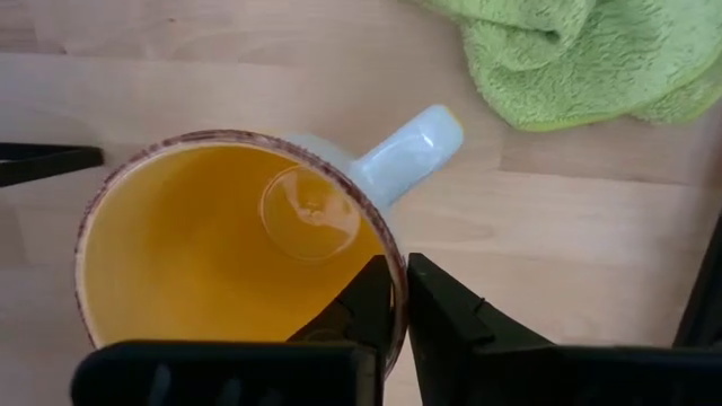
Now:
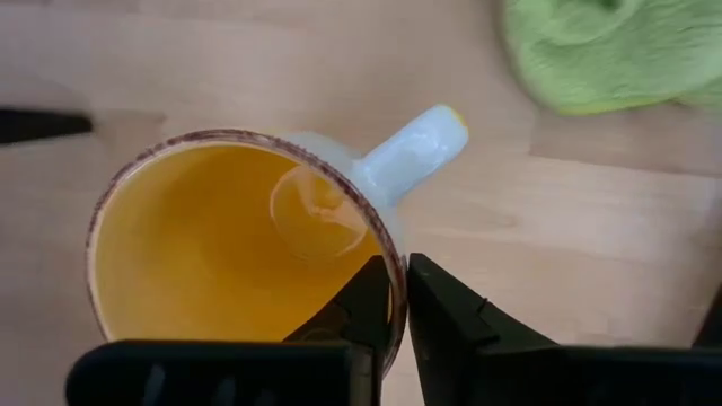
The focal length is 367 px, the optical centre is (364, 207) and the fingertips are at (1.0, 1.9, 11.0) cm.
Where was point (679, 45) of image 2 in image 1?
[622, 68]
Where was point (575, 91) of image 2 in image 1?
[535, 110]
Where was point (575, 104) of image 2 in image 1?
[537, 121]
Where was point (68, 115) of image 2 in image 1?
[79, 147]
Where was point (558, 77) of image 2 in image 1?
[517, 98]
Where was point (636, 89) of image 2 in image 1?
[591, 107]
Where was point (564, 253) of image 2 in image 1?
[541, 260]
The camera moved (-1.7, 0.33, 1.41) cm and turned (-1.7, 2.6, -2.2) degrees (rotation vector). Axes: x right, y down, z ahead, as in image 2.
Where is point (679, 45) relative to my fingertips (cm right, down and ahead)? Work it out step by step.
In image 1: (622, 68)
Lens distortion: small
Without the rotation = (622, 68) rotated by (1.7, -2.6, 2.2) degrees = (606, 69)
Disparity in x = 606 − 679 = -73 px
Pixels from centre = 606 − 364 = 242 px
Depth = (focal length × move right − pixels from centre × move ahead) / disparity = (367 × (-1.7) − 242 × 1.41) / (-73) = (-623.9 − 341.22) / (-73) = -965.12 / (-73) = 13.2 cm
Right of the camera ≈ 11.5 cm
Down from the camera ≈ -5.9 cm
Offset = (right, down, depth) − fingertips = (11.5, -5.9, 13.2) − (1.0, 1.9, 11.0) = (10.5, -7.8, 2.2) cm
If I closed now, would that point be between the fingertips? no
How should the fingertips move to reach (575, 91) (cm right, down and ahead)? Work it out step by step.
In image 1: (535, 110)
Lens distortion: small
Without the rotation = (535, 110) rotated by (1.7, -2.6, 2.2) degrees = (520, 107)
Disparity in x = 520 − 575 = -55 px
Pixels from centre = 520 − 364 = 156 px
Depth = (focal length × move right − pixels from centre × move ahead) / disparity = (367 × (-1.7) − 156 × 1.41) / (-55) = (-623.9 − 219.96) / (-55) = -843.86 / (-55) = 15.3 cm
Right of the camera = (x − centre x) × depth / focal length = (575 − 364) × 15.3 / 367 = 8.8 cm
Down from the camera = (y − centre y) × depth / focal length = (91 − 207) × 15.3 / 367 = -4.8 cm
Offset = (right, down, depth) − fingertips = (8.8, -4.8, 15.3) − (1.0, 1.9, 11.0) = (7.8, -6.7, 4.3) cm
If I closed now, would that point be between the fingertips? no
